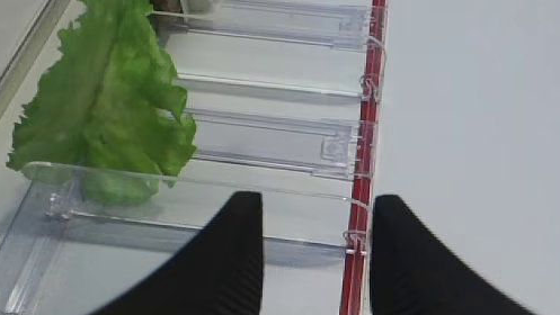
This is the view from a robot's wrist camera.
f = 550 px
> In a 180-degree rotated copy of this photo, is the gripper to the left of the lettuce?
yes
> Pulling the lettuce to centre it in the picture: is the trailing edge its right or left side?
left
